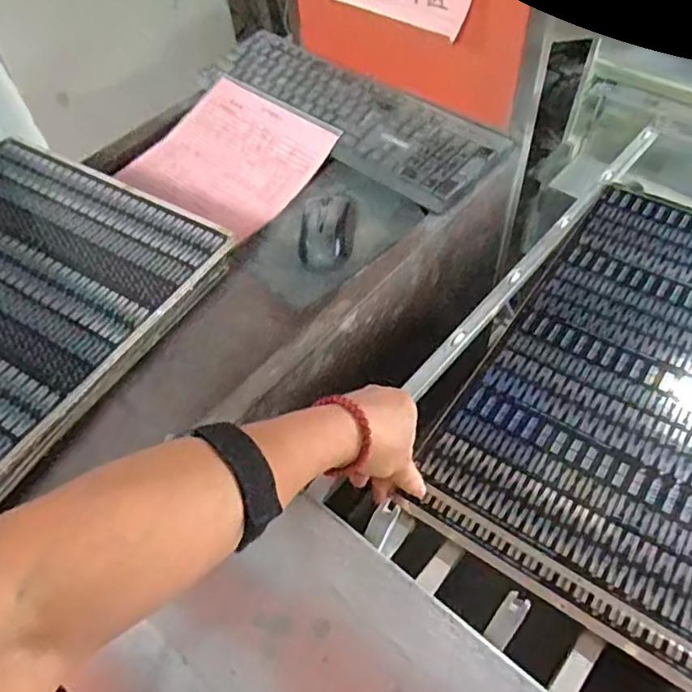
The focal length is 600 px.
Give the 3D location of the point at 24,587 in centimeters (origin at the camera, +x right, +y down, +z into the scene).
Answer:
(-12.2, 9.1, 22.8)

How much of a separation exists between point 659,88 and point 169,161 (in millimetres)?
637

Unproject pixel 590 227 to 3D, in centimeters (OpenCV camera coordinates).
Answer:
(26.6, -12.9, 65.3)

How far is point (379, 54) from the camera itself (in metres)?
0.772

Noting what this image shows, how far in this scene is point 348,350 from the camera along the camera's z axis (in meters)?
0.626

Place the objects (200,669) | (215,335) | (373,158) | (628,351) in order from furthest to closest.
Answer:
(373,158)
(215,335)
(628,351)
(200,669)

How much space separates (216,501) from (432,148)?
0.536 meters

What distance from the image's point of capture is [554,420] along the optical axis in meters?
0.509

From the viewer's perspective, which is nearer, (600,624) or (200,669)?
(200,669)

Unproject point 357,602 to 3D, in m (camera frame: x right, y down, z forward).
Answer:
(0.007, 0.163, 0.382)

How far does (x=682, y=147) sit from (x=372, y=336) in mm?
507

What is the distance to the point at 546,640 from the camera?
0.420m

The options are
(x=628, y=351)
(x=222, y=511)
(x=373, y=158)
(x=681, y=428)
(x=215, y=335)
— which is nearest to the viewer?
(x=222, y=511)

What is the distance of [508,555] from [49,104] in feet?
3.832

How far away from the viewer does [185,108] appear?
81.7 centimetres

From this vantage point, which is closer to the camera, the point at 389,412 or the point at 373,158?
the point at 389,412

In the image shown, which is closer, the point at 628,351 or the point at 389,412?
the point at 389,412

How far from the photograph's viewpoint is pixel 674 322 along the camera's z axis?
1.857 ft

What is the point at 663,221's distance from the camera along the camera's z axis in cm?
65.4

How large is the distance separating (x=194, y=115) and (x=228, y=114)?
0.158ft

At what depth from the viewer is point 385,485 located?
484 millimetres

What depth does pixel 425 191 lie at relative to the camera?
663mm

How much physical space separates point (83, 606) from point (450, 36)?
2.152ft
